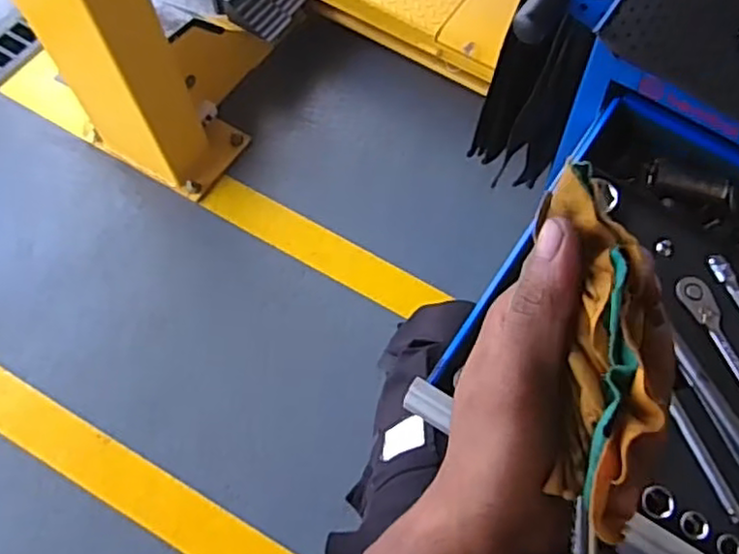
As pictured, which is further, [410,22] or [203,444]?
[410,22]

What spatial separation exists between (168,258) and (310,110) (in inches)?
20.38

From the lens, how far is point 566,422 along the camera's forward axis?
0.814 feet

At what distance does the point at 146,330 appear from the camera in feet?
5.27

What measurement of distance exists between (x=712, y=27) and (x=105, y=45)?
1.13 metres

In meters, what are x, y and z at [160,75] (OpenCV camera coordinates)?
(-0.433, -0.427, 1.526)

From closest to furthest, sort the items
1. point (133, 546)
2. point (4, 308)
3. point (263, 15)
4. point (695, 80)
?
point (695, 80) → point (133, 546) → point (4, 308) → point (263, 15)

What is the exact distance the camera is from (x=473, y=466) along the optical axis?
0.848ft

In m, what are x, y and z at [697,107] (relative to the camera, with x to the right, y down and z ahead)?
(0.325, -0.169, 0.637)

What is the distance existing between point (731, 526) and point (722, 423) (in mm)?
87

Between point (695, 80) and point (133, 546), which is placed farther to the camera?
point (133, 546)

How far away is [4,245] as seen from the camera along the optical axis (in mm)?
1705

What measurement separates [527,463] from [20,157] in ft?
6.09

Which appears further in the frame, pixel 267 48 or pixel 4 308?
pixel 267 48

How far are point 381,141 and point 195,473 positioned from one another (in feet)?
2.97

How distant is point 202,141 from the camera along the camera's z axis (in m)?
1.72

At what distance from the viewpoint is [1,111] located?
188.5 cm

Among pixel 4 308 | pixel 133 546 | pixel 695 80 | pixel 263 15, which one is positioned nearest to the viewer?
pixel 695 80

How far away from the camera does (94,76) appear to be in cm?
149.4

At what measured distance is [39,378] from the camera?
1.54m

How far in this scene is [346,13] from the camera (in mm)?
1804

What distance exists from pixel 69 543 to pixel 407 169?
109.8 cm

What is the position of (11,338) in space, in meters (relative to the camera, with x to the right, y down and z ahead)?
(-0.761, 0.135, 1.589)
